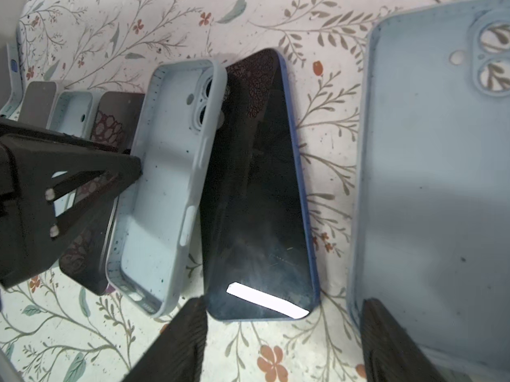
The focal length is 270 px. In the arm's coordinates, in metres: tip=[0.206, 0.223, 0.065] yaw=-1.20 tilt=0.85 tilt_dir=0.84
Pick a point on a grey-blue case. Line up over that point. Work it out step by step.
Grey-blue case: at (453, 176)
Going straight down, the gripper lands at: (327, 289)
Gap right in the picture ≈ 0.062 m
Gap up in the picture ≈ 0.050 m
Picture right, in the arm's axes = (cos(yaw), sin(yaw)) = (cos(-1.20), sin(-1.20)) = (0.362, -0.932)
Picture up, in the arm's axes = (-sin(yaw), cos(yaw)) = (0.932, 0.362)
Move = gap right * picture right + gap up * picture up = 0.062 * (0.362, -0.932) + 0.050 * (0.932, 0.362) = (0.069, -0.040) m
Target = tip + move = (0.206, 0.223) + (0.069, -0.040) = (0.275, 0.183) m
Distance to move = sqrt(0.069^2 + (-0.040)^2) = 0.080 m
Already lined up (within 0.02 m)? 0.080 >= 0.02, so no
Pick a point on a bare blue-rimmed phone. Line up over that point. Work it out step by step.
Bare blue-rimmed phone: at (260, 197)
Going straight down, the gripper lands at: (327, 289)
Gap right in the picture ≈ -0.035 m
Gap up in the picture ≈ 0.046 m
Picture right, in the arm's axes = (cos(yaw), sin(yaw)) = (cos(-1.20), sin(-1.20)) = (0.362, -0.932)
Picture up, in the arm's axes = (-sin(yaw), cos(yaw)) = (0.932, 0.362)
Move = gap right * picture right + gap up * picture up = -0.035 * (0.362, -0.932) + 0.046 * (0.932, 0.362) = (0.030, 0.049) m
Target = tip + move = (0.206, 0.223) + (0.030, 0.049) = (0.236, 0.272) m
Distance to move = sqrt(0.030^2 + 0.049^2) = 0.057 m
Already lined up (within 0.02 m)? 0.057 >= 0.02, so no
